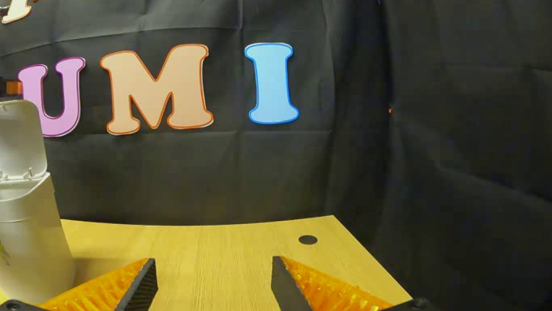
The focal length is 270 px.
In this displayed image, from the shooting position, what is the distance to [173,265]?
534mm

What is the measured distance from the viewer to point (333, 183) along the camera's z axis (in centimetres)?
90.9

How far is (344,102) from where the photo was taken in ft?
2.91

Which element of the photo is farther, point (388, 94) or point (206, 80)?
point (388, 94)

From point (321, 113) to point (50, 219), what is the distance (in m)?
0.81

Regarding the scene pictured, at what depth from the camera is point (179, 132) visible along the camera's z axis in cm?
75.3

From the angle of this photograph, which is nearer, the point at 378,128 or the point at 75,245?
the point at 75,245

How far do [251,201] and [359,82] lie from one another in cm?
60.1

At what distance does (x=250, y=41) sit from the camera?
2.536ft

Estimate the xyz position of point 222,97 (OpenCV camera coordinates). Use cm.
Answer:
(-15.3, -20.1, 77.1)

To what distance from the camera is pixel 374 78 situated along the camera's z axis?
0.92m

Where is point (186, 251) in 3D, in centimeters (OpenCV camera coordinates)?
(-21.5, 27.4, 60.5)

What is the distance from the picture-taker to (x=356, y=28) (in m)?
0.88

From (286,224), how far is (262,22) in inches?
28.86

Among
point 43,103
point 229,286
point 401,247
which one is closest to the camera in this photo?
point 229,286

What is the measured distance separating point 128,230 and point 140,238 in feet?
0.27

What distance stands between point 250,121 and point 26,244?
0.69m

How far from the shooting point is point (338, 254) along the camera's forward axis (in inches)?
24.58

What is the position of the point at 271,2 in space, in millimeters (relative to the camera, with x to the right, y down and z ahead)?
(21, -590, 777)

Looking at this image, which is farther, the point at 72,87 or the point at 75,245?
the point at 72,87

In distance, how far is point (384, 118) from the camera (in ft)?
3.10

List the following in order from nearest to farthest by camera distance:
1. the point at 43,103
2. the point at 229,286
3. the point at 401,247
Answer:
the point at 229,286
the point at 43,103
the point at 401,247

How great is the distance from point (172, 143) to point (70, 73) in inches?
17.42
